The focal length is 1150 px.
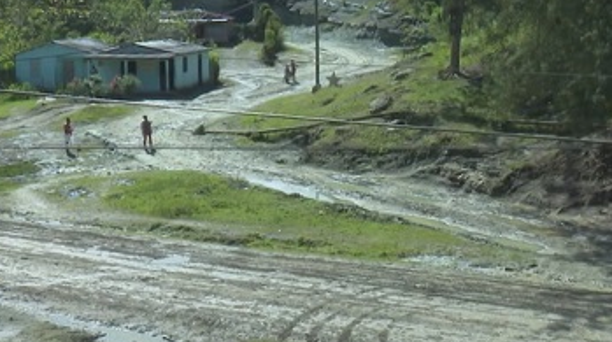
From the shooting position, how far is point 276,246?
30.1 metres

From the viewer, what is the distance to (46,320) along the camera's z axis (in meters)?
23.7

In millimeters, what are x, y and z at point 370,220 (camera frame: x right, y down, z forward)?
(1841, 1393, 32649)

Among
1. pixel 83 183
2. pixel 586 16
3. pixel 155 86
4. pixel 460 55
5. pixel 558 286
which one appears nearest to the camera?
pixel 558 286

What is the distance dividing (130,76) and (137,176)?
25.3m

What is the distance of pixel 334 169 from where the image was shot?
4073cm

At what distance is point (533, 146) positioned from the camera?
37234 mm

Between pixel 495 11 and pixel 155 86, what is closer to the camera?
pixel 495 11

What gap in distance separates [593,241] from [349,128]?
14523mm

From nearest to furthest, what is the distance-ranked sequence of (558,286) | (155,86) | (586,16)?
(558,286) < (586,16) < (155,86)

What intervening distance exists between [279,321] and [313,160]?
63.1 ft

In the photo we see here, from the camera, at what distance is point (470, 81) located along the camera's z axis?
46.3m

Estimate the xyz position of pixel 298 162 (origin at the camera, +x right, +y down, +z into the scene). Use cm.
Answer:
(-26, -32, 4195)

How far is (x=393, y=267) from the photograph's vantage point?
27.4 m

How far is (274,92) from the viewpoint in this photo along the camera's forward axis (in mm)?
62296

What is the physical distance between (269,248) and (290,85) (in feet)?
117

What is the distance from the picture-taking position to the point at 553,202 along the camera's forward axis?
33836 mm

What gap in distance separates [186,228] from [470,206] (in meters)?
8.62

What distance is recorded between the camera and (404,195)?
36003mm

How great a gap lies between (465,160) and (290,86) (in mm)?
27551

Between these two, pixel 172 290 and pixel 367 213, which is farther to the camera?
pixel 367 213

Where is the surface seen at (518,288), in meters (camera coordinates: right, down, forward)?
(4.62, 2.56, 25.13)

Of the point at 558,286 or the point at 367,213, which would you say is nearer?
the point at 558,286
